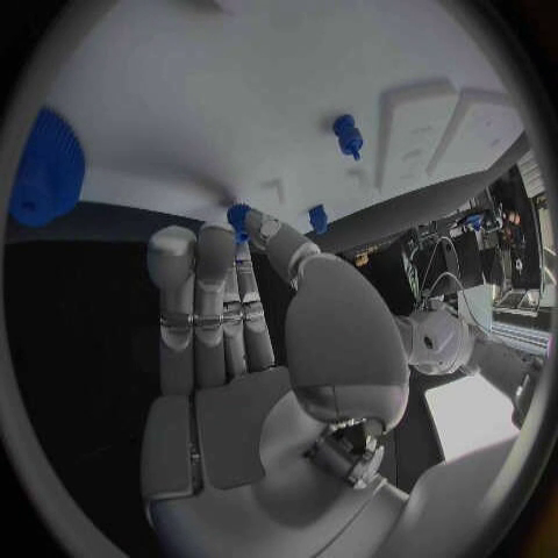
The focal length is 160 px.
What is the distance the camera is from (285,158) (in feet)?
0.311

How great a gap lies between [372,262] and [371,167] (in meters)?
2.478

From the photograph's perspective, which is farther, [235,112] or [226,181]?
[226,181]

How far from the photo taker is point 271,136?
0.076 m

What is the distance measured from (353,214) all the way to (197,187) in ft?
0.776

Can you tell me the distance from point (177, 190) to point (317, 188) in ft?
0.400

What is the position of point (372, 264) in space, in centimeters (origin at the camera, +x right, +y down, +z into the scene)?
(150.4, -17.8, 213.3)

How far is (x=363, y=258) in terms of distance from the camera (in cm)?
177.9

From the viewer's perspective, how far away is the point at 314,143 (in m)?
0.085

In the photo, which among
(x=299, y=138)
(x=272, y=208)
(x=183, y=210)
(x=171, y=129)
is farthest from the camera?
(x=272, y=208)

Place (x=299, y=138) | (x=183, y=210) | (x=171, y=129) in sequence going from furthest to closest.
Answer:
(x=183, y=210) → (x=299, y=138) → (x=171, y=129)

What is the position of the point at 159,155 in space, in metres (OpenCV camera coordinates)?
(-0.063, -0.054, 0.061)

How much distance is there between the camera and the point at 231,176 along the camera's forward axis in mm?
99

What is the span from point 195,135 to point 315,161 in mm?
82

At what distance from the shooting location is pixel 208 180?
9.5 cm

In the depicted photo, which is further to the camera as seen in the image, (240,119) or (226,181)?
(226,181)

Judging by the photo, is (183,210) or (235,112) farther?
(183,210)

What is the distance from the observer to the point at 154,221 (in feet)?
0.390

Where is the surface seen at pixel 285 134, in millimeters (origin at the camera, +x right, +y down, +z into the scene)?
(6, -67, 76)

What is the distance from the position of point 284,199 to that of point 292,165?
3.8 cm

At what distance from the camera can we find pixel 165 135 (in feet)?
0.174

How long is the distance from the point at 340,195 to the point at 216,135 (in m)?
0.140

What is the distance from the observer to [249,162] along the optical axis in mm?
91
